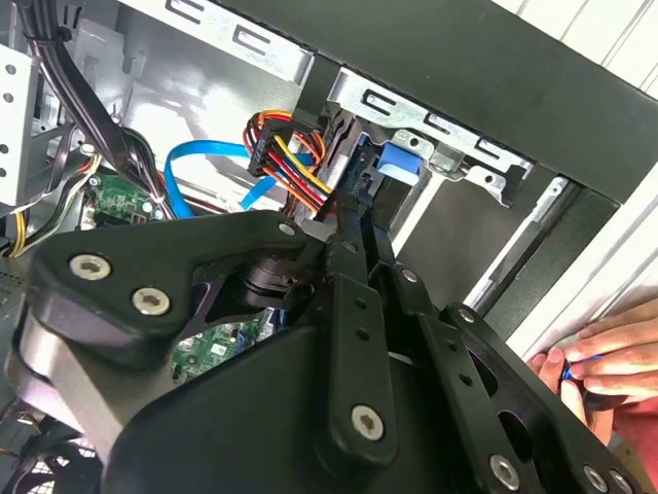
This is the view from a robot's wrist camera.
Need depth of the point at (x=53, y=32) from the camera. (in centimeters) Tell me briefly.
The camera sees the point at (x=53, y=32) at a depth of 16.0 centimeters.
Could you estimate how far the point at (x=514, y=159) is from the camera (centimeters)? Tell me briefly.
The point at (x=514, y=159) is at a depth of 15.3 centimeters.
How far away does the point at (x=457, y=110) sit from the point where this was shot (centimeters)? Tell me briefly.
Relative to the camera, the point at (x=457, y=110) sits at a depth of 14.0 centimeters.
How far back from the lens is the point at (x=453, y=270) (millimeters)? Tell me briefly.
The range from the camera to the point at (x=453, y=270) is 233 millimeters.
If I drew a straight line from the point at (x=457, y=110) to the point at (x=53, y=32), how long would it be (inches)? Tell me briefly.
The Euclidean distance from the point at (x=457, y=110) to the point at (x=53, y=32) measures 6.3 inches.
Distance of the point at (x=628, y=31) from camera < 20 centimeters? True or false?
False
